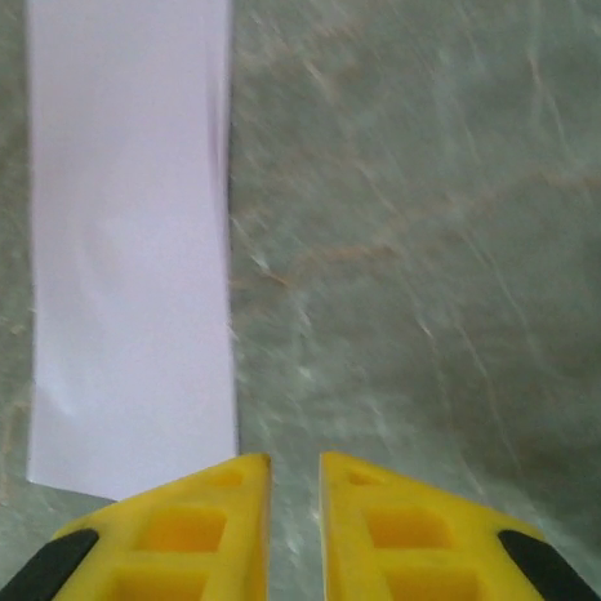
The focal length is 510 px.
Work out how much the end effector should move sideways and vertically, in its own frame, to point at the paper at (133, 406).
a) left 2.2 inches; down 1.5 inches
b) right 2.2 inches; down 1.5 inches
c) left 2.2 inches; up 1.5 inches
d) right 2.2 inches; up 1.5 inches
a)
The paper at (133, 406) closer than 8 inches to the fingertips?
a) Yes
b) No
a)
